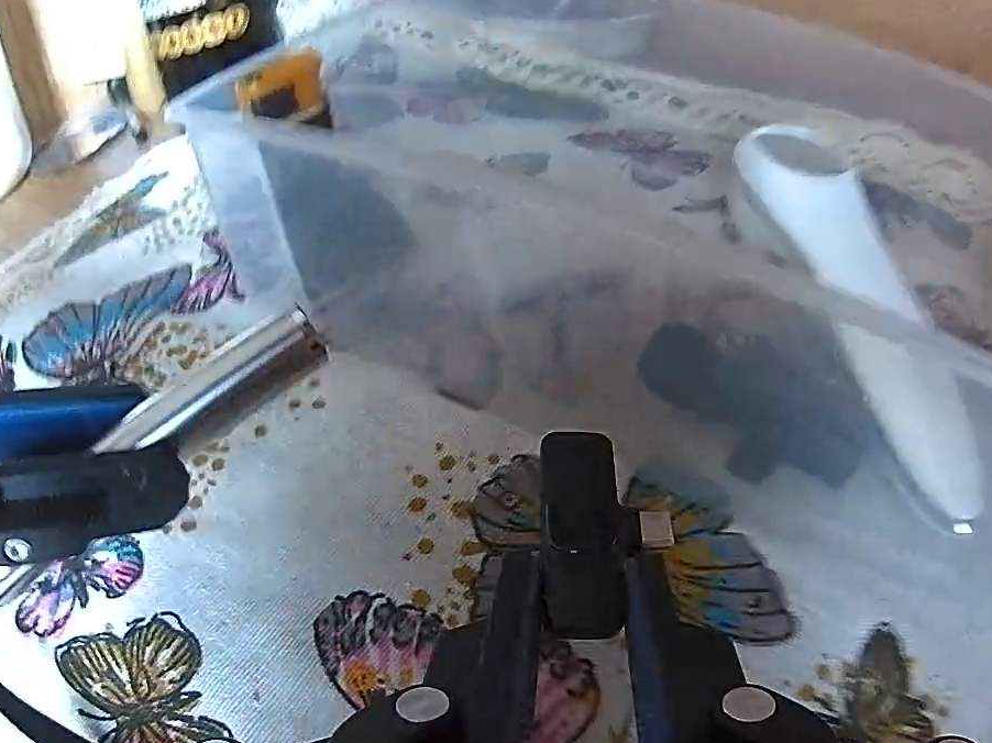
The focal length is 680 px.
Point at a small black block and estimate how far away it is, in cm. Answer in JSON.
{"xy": [580, 519], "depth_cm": 12.7}
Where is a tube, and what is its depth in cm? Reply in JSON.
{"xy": [231, 376], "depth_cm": 12.7}
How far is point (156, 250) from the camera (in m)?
0.220
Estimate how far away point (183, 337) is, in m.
0.190
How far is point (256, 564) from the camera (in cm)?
14.6
